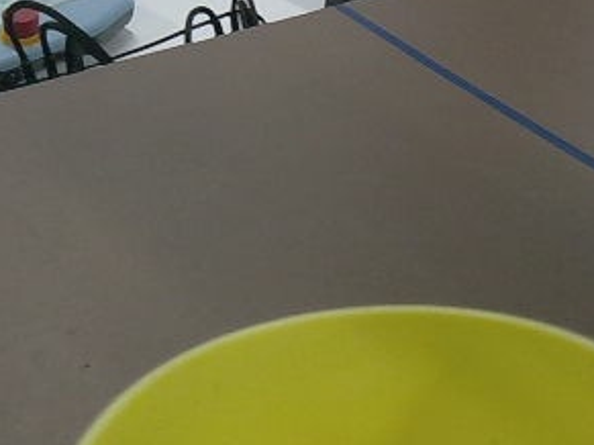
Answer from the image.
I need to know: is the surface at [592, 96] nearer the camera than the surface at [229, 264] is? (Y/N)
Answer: N
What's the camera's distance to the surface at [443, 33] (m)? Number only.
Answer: 0.670
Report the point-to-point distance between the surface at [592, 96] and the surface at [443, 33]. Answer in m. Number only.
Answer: 0.116
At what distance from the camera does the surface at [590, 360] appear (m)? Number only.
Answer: 0.144
